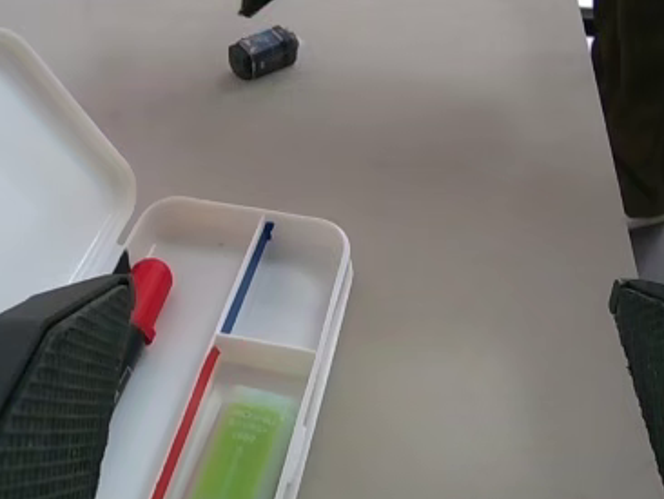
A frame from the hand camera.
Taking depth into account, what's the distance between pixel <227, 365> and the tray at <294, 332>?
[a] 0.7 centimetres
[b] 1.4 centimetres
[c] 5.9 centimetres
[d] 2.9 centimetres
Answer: [d] 2.9 centimetres
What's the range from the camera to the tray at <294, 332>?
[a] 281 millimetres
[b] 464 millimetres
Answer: [a] 281 millimetres
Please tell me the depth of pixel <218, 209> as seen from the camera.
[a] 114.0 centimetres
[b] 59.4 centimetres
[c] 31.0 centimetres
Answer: [c] 31.0 centimetres
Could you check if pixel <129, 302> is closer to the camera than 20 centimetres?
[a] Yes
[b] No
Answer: [a] Yes
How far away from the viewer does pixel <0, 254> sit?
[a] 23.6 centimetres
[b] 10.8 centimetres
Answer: [a] 23.6 centimetres
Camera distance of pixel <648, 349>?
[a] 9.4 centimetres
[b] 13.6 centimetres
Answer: [a] 9.4 centimetres
